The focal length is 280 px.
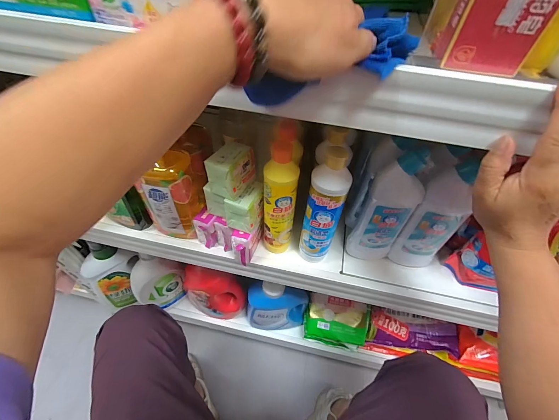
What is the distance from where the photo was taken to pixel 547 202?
243mm

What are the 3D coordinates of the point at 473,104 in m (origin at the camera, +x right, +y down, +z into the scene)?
(0.172, -0.093, 0.245)

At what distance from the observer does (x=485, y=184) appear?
0.263 m

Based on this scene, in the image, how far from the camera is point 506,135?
0.803ft

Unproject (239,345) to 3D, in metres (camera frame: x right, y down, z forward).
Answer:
(-0.138, 0.465, 0.950)

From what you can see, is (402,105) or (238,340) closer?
(402,105)

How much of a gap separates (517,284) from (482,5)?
0.254 meters

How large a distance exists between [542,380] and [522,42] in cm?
29.5

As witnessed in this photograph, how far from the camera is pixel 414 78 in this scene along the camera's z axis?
238 millimetres

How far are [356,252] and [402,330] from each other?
40.5 cm

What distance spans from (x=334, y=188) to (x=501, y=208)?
18.8 centimetres

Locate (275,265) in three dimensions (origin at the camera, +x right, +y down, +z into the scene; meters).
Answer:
(-0.009, 0.107, 0.539)

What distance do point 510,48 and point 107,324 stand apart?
0.724 metres

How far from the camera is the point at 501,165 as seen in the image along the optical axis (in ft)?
0.815

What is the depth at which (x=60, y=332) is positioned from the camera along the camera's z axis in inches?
34.24

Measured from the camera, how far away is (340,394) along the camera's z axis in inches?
30.87

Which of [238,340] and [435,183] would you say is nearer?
[435,183]

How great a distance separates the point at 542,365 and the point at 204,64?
1.247 ft

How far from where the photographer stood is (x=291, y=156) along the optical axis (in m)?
0.392

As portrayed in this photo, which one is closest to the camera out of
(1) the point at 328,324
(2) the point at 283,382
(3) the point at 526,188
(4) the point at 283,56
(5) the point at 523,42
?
(4) the point at 283,56

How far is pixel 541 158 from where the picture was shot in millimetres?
230

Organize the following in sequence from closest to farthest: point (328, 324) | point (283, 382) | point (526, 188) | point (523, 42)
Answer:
1. point (523, 42)
2. point (526, 188)
3. point (328, 324)
4. point (283, 382)

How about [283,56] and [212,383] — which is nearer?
[283,56]
